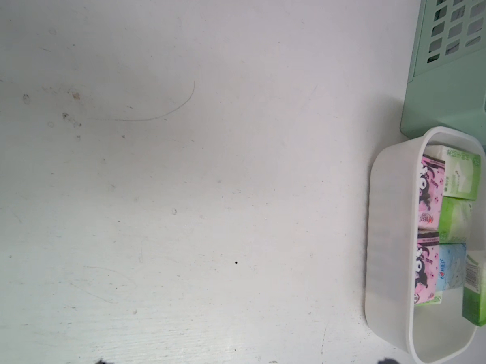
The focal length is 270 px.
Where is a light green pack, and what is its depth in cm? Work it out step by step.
Pixel: (461, 162)
Edge pixels: (447, 196), (454, 148)
Apparent span = √((454 - 447)² + (196 - 148)²) = 49 px
Real span ≈ 5.3 cm
Distance from the camera = focal length × real span / apparent span = 270 × 5.3 / 49 = 29.2 cm
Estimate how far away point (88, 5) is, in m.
0.186
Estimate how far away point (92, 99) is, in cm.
18.9
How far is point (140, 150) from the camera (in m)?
0.206
